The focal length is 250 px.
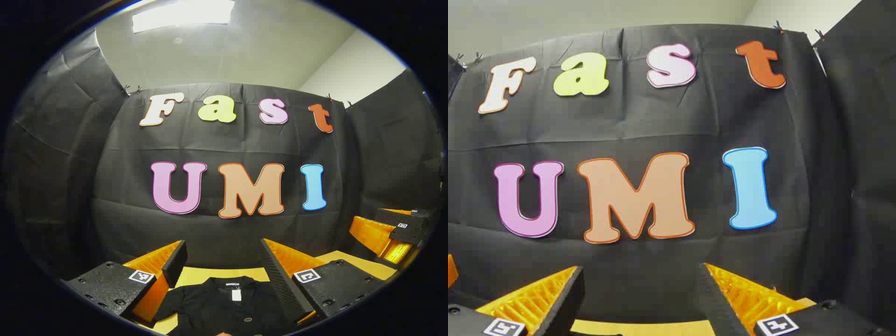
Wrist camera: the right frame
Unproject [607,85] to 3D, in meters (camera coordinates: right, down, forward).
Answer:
(-0.232, -0.356, 0.853)

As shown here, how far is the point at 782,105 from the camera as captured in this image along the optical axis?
0.854m

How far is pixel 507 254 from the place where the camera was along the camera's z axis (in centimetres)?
65.1

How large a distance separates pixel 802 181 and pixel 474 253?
47.87 inches

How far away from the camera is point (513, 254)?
65.4 cm

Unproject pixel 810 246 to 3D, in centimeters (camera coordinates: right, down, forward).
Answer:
(48.7, 28.9, 70.6)

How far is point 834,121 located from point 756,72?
39.4cm

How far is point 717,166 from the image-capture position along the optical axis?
766mm

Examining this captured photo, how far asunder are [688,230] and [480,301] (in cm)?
85.8

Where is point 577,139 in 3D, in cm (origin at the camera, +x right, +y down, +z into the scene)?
(-31.3, -11.5, 77.5)

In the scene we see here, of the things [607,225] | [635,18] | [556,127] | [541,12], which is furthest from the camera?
[635,18]

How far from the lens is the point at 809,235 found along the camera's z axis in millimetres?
716

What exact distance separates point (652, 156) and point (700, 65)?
47.4cm

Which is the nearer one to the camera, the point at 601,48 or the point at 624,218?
the point at 624,218

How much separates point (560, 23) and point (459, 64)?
1.450m

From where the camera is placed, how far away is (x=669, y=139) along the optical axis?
78.1 cm

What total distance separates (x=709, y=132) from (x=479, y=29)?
2507 mm

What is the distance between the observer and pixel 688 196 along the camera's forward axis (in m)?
0.734

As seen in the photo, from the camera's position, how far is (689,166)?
2.495ft

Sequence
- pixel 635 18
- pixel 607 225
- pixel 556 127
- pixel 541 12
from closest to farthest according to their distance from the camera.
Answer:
pixel 607 225, pixel 556 127, pixel 541 12, pixel 635 18

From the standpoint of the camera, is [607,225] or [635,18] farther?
[635,18]

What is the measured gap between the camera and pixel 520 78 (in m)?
0.845

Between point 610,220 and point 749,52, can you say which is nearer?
point 610,220
